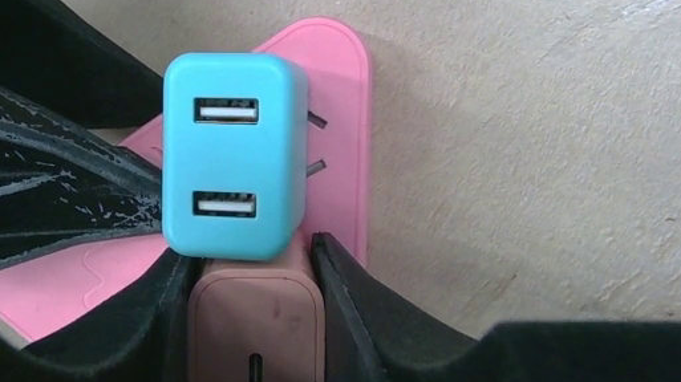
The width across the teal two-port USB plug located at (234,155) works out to 2.8 cm.
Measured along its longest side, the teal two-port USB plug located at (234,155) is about 3.9 cm.
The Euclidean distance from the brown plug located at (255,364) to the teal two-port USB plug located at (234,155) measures 4.2 cm.
